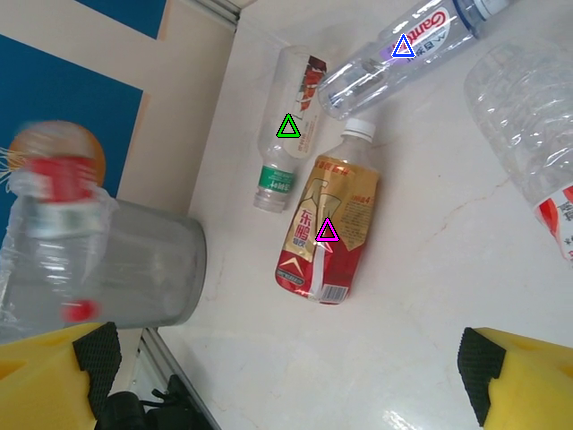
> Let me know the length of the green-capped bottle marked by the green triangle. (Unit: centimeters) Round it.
20
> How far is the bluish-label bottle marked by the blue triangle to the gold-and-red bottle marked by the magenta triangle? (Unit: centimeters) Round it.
18
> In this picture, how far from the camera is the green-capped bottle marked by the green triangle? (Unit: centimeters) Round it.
42
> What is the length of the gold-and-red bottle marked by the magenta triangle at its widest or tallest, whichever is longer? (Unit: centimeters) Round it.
18
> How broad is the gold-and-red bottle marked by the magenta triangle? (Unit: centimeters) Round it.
7
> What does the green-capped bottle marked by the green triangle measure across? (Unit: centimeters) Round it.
7
